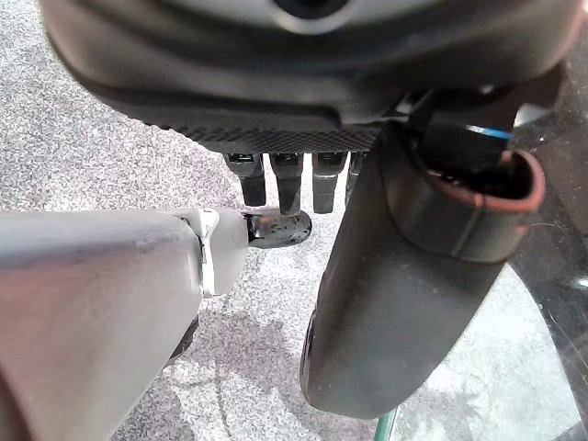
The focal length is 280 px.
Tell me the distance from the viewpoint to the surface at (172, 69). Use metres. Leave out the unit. 0.048
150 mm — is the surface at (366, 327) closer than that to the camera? Yes
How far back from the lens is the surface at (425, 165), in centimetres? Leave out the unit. 5.4
